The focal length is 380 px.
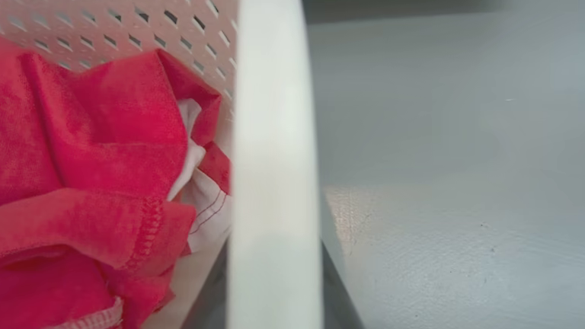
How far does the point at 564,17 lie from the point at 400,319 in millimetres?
204

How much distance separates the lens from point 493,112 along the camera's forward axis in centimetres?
22.8

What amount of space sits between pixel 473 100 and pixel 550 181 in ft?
0.21

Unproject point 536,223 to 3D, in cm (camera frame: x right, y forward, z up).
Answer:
(13.3, 20.3, -3.2)

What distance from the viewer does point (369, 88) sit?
247mm

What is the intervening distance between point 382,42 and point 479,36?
0.06 m

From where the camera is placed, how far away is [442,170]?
0.730 feet

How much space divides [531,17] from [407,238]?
0.15 metres

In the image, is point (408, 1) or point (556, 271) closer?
point (556, 271)

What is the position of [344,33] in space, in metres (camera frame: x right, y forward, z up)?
(0.034, 0.262, 0.085)

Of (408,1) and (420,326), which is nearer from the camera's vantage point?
(420,326)

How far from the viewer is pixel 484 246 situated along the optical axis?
204 mm

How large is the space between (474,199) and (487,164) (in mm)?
22

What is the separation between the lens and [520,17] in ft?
0.80

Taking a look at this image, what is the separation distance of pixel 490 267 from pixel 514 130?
81 mm

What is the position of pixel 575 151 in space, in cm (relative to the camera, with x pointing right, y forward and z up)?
(15.7, 21.1, 0.7)

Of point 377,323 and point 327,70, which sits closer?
point 377,323

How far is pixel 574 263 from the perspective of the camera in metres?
0.19

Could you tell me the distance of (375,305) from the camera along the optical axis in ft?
0.67

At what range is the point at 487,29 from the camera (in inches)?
9.63

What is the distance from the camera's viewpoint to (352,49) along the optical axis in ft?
0.84
